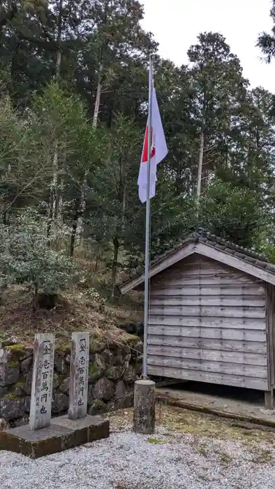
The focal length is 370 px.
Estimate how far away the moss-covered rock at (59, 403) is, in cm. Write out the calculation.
Edges: (59, 393), (59, 413)
Real size ≈ 36.2 cm
Apparent size = 413 − 393 = 20 px
Distance = focal length × real size ÷ apparent size = 370 × 36.2 ÷ 20 = 669.7 cm
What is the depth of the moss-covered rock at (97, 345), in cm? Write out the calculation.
Edges: (89, 345), (105, 345)
Real size ≈ 30.6 cm
Apparent size = 105 − 89 = 16 px
Distance = focal length × real size ÷ apparent size = 370 × 30.6 ÷ 16 = 707.6 cm
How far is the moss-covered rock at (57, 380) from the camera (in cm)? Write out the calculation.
Edges: (56, 373), (55, 389)
Real size ≈ 27.8 cm
Apparent size = √((56 − 55)² + (389 − 373)²) = 16 px
Distance = focal length × real size ÷ apparent size = 370 × 27.8 ÷ 16 = 642.9 cm
